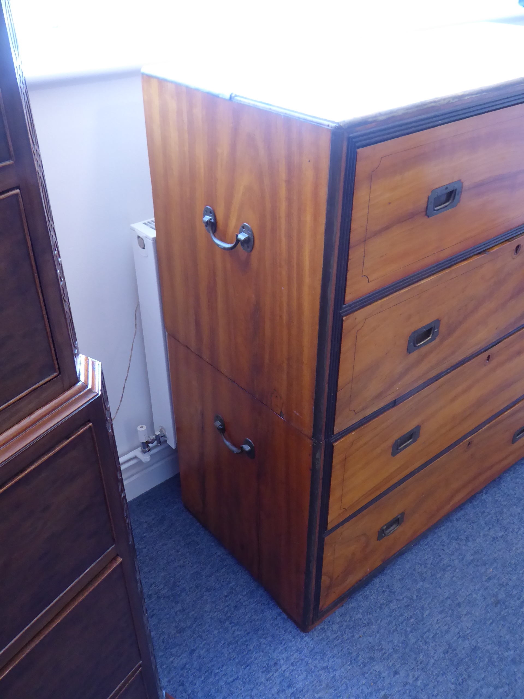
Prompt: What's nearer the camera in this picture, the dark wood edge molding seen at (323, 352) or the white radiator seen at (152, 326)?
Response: Depth-wise, of the dark wood edge molding seen at (323, 352) and the white radiator seen at (152, 326), the nearer is the dark wood edge molding.

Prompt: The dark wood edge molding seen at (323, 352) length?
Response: The length of the dark wood edge molding seen at (323, 352) is about 3.2 feet.

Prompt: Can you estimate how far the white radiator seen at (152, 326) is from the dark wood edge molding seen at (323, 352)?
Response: Between the dark wood edge molding seen at (323, 352) and the white radiator seen at (152, 326), the distance is 2.2 feet.

